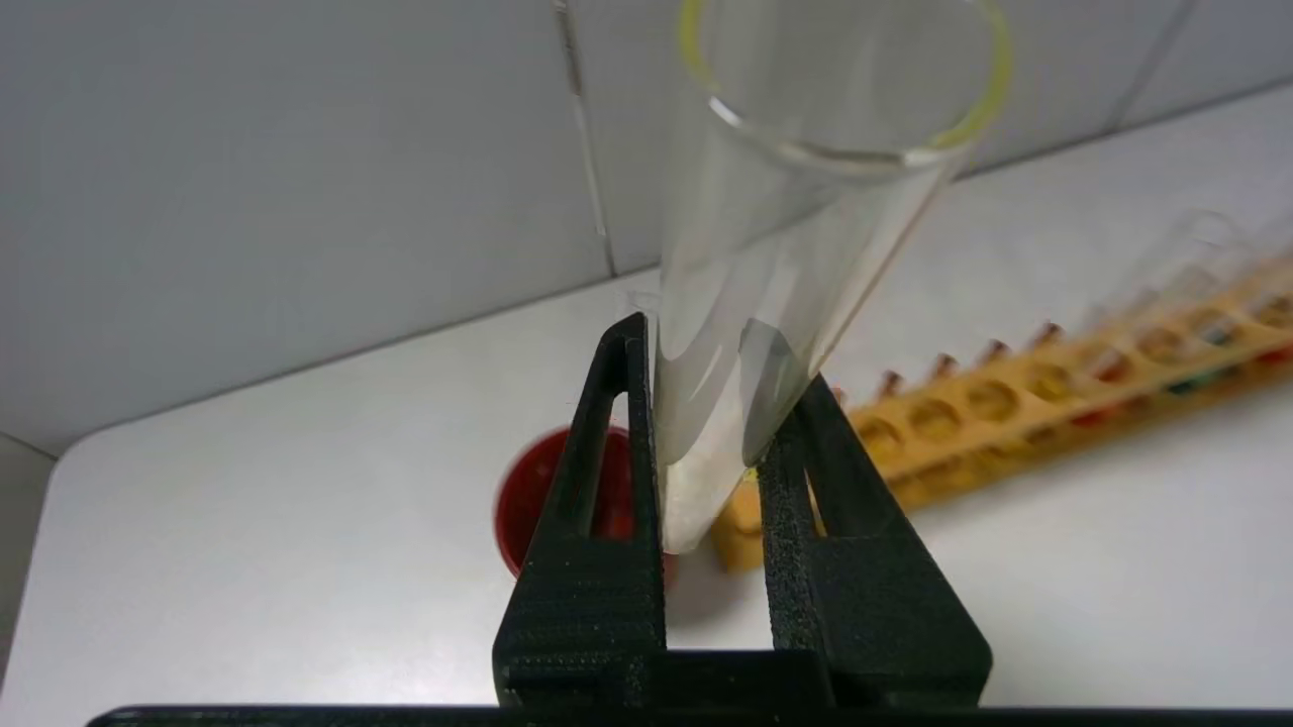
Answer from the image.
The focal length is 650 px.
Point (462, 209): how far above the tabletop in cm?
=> 9.7
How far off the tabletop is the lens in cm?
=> 36.2
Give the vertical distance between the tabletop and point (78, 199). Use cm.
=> 16.7
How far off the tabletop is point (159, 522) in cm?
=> 0.0
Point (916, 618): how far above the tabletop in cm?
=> 28.5
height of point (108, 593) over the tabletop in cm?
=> 0.0
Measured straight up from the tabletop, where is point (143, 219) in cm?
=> 14.7
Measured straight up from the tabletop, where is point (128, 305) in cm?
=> 9.7
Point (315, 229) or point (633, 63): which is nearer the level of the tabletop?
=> point (315, 229)
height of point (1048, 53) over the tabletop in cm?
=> 8.9
